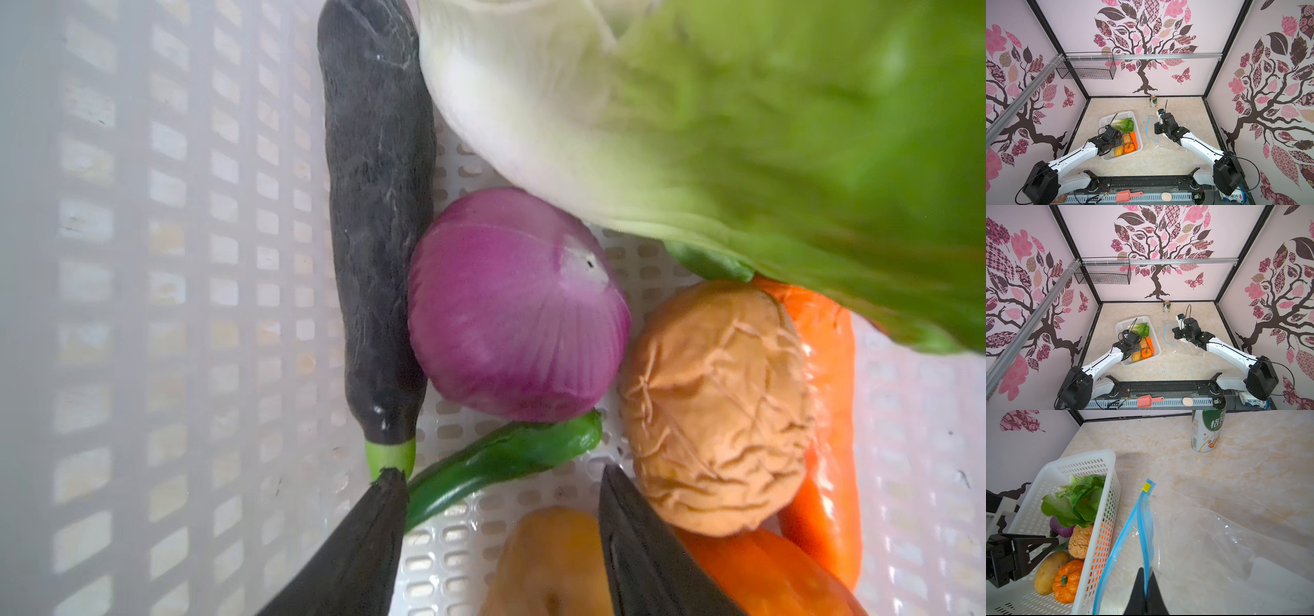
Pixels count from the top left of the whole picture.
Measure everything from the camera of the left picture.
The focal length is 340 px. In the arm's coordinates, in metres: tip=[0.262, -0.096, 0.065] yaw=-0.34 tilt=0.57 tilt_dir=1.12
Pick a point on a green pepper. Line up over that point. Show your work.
Green pepper: at (507, 457)
Where the gripper would land: (488, 447)
Error right in the picture ≈ 0.008 m
Error up in the picture ≈ -0.004 m
Picture right, in the arm's axes = (cos(yaw), sin(yaw)) = (cos(-0.34), sin(-0.34)) = (0.943, -0.333)
Picture up, in the arm's axes = (-sin(yaw), cos(yaw)) = (0.333, 0.943)
Move = error right · picture right + error up · picture up = 0.008 · (0.943, -0.333) + (-0.004) · (0.333, 0.943) = (0.006, -0.006) m
Goal = tip + move = (0.262, -0.096) + (0.006, -0.006) = (0.268, -0.102) m
Distance to move = √(0.006² + (-0.006)²) = 0.008 m
Lined up to begin with (within 0.02 m)? 0.008 < 0.02, so yes
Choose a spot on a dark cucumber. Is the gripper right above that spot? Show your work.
Dark cucumber: at (378, 241)
Where the gripper would land: (488, 447)
Error right in the picture ≈ -0.036 m
Error up in the picture ≈ 0.068 m
Picture right, in the arm's axes = (cos(yaw), sin(yaw)) = (cos(-0.34), sin(-0.34)) = (0.943, -0.333)
Picture up, in the arm's axes = (-sin(yaw), cos(yaw)) = (0.333, 0.943)
Move = error right · picture right + error up · picture up = -0.036 · (0.943, -0.333) + 0.068 · (0.333, 0.943) = (-0.011, 0.076) m
Goal = tip + move = (0.262, -0.096) + (-0.011, 0.076) = (0.251, -0.020) m
Distance to move = √((-0.011)² + 0.076²) = 0.077 m
Lined up (within 0.02 m)? 0.077 ≥ 0.02, so no
